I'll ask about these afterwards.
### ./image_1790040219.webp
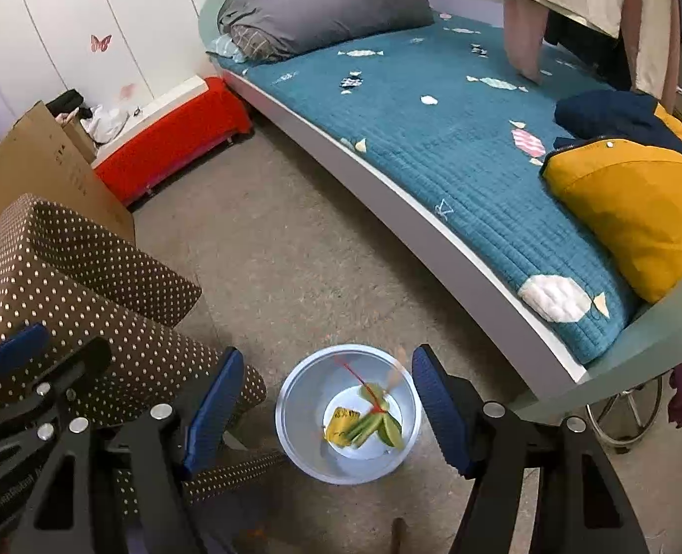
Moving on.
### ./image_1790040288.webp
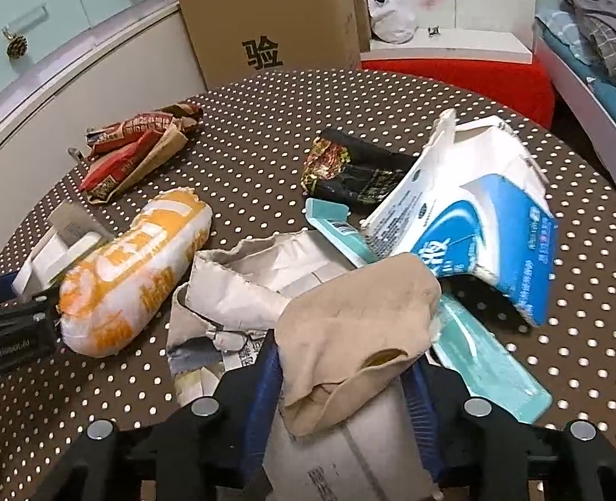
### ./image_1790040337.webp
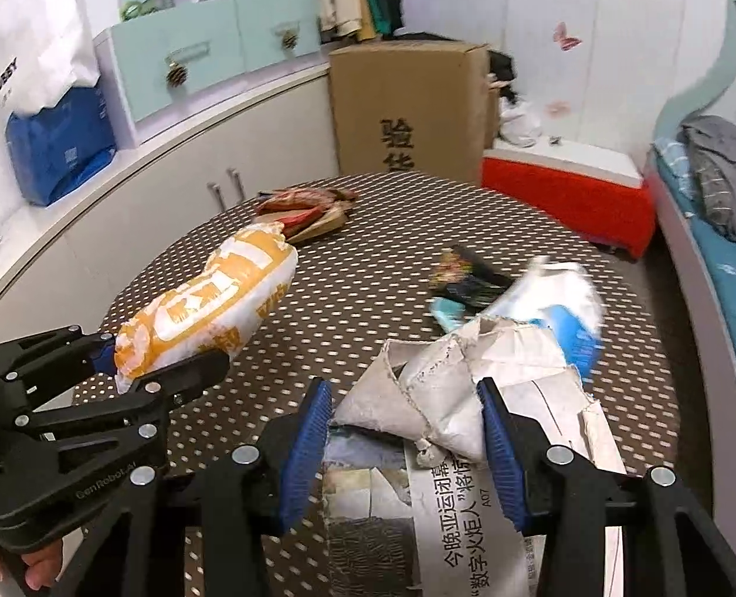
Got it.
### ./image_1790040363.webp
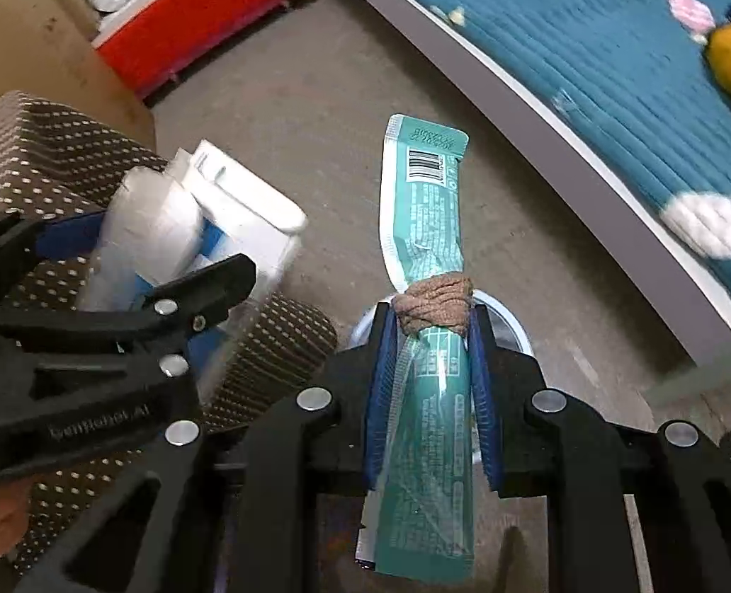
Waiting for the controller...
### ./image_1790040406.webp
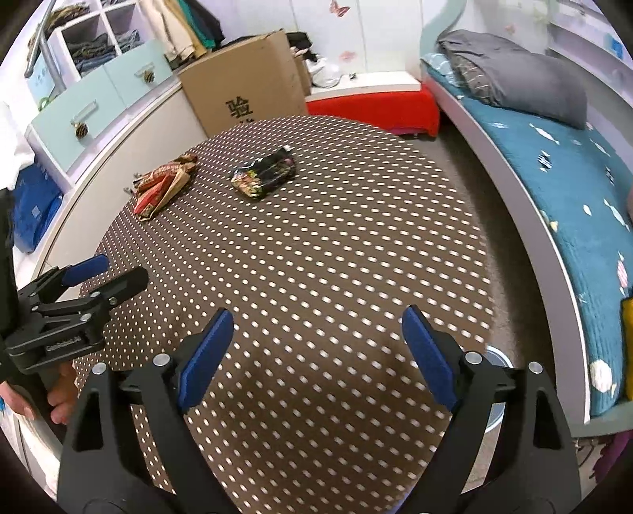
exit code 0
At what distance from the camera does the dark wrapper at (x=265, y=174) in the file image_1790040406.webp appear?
It's roughly 10.4 inches from the lens.

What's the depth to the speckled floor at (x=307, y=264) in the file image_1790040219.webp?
Looks like 37.4 inches.

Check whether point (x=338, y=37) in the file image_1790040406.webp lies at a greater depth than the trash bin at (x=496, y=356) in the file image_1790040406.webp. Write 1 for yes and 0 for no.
1

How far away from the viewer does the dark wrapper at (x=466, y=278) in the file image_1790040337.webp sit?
I'd say 11.8 inches.

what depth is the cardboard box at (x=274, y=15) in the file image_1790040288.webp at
Its depth is about 32.2 inches.

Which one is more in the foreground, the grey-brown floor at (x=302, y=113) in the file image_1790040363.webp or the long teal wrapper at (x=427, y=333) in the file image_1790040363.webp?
Looks like the long teal wrapper.

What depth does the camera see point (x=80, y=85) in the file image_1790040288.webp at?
It's 23.6 inches away.

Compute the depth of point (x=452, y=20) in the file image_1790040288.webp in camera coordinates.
49.5 inches or so.

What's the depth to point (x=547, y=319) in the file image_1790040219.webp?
The camera is 12.9 inches from point (x=547, y=319) in the file image_1790040219.webp.

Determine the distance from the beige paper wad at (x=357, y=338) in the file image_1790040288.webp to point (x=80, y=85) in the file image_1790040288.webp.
My estimate is 31.3 inches.

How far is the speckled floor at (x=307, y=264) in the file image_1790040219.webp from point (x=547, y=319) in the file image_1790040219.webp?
approx 28.7 inches

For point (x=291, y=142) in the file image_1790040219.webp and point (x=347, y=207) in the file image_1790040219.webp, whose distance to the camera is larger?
Farther: point (x=291, y=142) in the file image_1790040219.webp

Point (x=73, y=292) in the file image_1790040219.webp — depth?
Depth: 7.5 inches.

